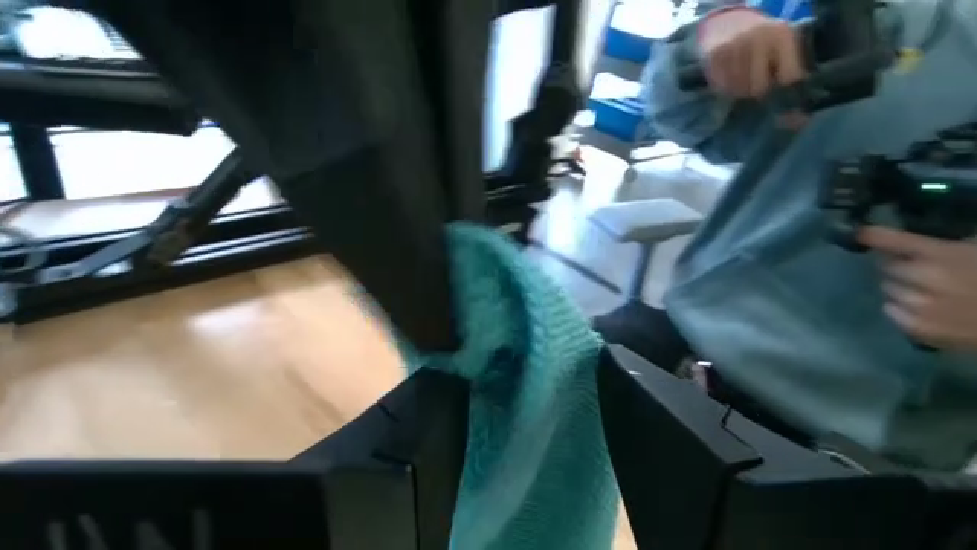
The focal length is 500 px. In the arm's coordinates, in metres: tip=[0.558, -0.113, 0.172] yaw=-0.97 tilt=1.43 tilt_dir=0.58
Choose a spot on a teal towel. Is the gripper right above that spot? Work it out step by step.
Teal towel: pixel (538, 494)
Spot straight below the gripper: below the image
Offset right in the image ≈ 0.003 m
Offset up in the image ≈ -0.019 m, ignoring height (the point only appears above the landing spot because of the viewpoint)
Image right, in the arm's axes = (cos(yaw), sin(yaw)) = (cos(-0.97), sin(-0.97)) = (0.565, -0.825)
Image up, in the arm's axes = (-sin(yaw), cos(yaw)) = (0.825, 0.565)
Move = offset right · image right + offset up · image up = 0.003 · (0.565, -0.825) + (-0.019) · (0.825, 0.565) = (-0.014, -0.013) m
New position = tip + move = (0.558, -0.113) + (-0.014, -0.013) = (0.544, -0.126) m
Distance to move = √((-0.014)² + (-0.013)²) = 0.019 m
Lined up (within 0.02 m)? 0.019 < 0.02, so yes
